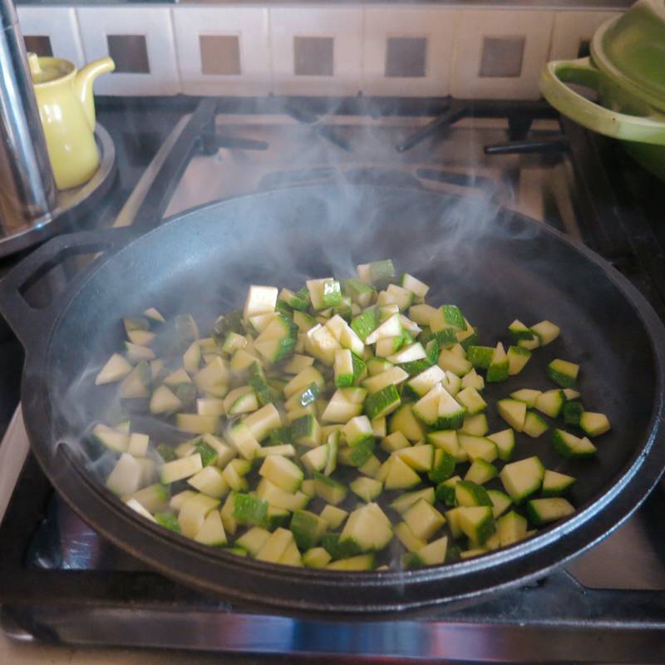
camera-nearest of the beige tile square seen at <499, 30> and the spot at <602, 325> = the spot at <602, 325>
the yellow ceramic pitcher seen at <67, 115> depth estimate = 893mm
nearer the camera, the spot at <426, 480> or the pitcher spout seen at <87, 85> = the spot at <426, 480>
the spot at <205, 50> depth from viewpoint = 1018mm
